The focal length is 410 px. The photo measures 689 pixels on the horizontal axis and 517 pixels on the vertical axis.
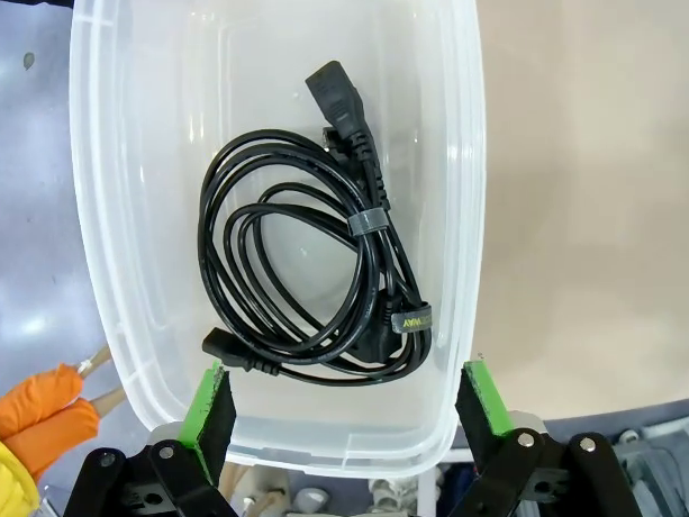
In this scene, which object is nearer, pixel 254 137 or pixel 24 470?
pixel 254 137

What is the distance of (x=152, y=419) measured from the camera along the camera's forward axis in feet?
0.792

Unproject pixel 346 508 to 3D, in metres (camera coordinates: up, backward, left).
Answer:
(-1.105, -1.569, -0.009)

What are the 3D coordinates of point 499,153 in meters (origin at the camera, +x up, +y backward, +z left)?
(0.074, -0.266, -0.109)

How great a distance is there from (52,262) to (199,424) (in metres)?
1.832

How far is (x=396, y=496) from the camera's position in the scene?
4.400 ft

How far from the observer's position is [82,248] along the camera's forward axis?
140.8 centimetres

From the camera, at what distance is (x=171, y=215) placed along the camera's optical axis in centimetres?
27.1

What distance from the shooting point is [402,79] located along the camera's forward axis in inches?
10.07

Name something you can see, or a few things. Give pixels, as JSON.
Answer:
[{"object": "clear plastic bin", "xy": [464, 216]}, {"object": "coiled black cable", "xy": [314, 262]}]

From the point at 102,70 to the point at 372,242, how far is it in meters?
0.189

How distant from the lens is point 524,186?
0.270m

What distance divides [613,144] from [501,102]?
0.093 metres

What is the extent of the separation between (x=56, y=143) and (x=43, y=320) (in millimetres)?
866

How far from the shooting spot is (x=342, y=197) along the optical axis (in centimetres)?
22.8

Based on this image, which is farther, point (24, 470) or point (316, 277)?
point (24, 470)

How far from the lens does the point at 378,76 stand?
0.258 meters

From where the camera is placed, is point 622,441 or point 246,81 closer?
point 246,81
